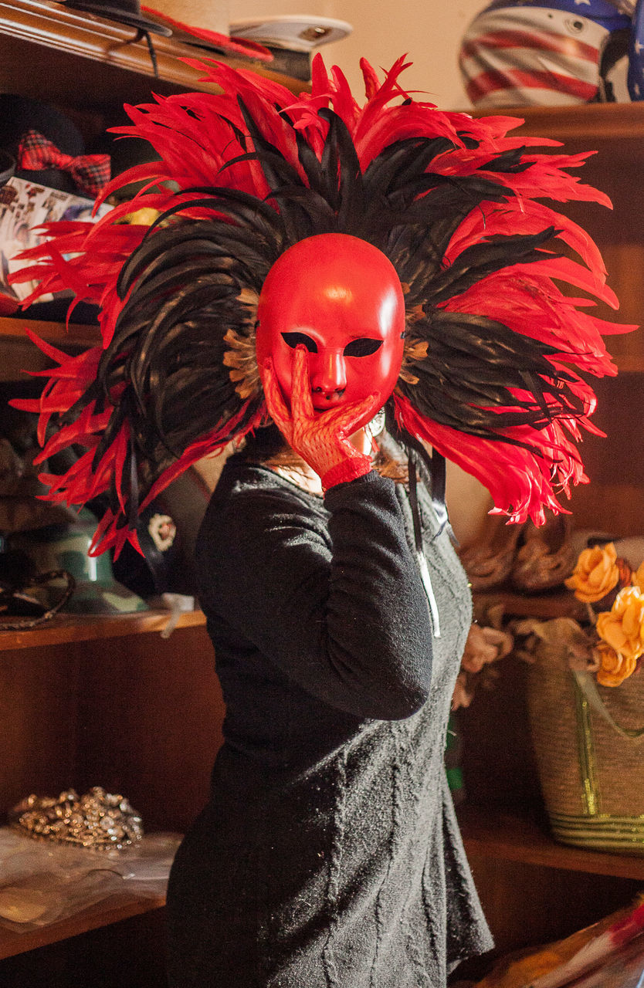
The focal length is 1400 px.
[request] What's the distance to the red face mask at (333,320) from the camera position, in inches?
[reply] 59.6 in
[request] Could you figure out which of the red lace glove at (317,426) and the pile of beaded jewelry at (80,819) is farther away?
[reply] The pile of beaded jewelry
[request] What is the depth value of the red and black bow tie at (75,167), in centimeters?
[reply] 200.9 cm
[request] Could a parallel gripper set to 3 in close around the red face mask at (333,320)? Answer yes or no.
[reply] No
